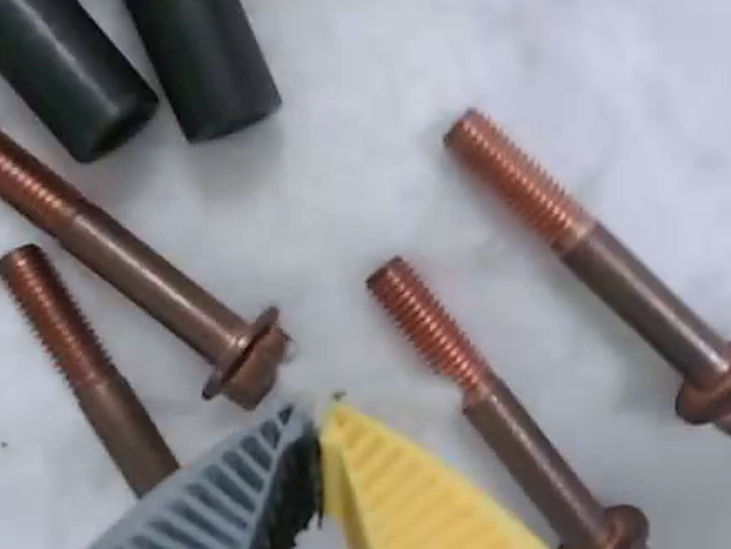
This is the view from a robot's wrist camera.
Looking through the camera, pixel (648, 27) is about 5.8 inches away.
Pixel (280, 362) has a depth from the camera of 6.1 inches.
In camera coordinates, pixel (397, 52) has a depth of 5.8 inches.
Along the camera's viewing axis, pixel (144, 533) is 3.7 inches out.
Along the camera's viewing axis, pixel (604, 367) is 6.1 inches out.
